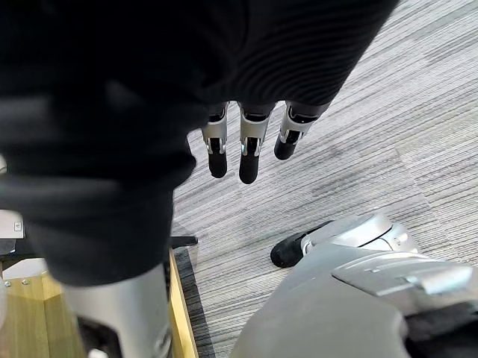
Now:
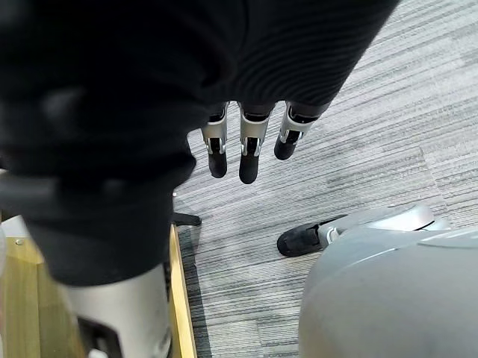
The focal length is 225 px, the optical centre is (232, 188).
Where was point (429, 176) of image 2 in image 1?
[408, 176]
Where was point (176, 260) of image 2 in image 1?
[175, 282]
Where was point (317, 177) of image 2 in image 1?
[301, 188]
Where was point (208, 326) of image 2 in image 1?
[213, 343]
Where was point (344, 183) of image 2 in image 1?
[328, 191]
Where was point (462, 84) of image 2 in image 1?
[430, 83]
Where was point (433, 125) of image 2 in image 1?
[406, 126]
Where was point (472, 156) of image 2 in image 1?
[447, 152]
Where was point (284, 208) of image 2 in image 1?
[274, 220]
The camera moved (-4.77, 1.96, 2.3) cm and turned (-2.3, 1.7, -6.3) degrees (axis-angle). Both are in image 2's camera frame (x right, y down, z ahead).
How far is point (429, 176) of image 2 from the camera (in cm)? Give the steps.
In image 1: (408, 176)
Lens distortion: small
With the camera's turn undone = (408, 176) rotated by (2.3, -1.7, 6.3) degrees = (398, 186)
Parallax in x = 398 - 429 = -31 px
Pixels from centre = 398 - 232 = 166 px
Depth = (focal length × move right - pixels from centre × move ahead) / parallax = (225 × (-4.77) - 166 × 2.3) / (-31) = (-1073.25 - 381.8) / (-31) = -1455.05 / (-31) = 46.9 cm
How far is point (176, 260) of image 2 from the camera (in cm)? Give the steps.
In image 1: (175, 282)
Lens distortion: small
With the camera's turn undone = (175, 282) rotated by (2.3, -1.7, 6.3) degrees = (159, 265)
Parallax in x = 159 - 176 = -17 px
Pixels from centre = 159 - 232 = -73 px
Depth = (focal length × move right - pixels from centre × move ahead) / parallax = (225 × (-4.77) - (-73) × 2.3) / (-17) = (-1073.25 - (-167.9)) / (-17) = -905.35 / (-17) = 53.3 cm
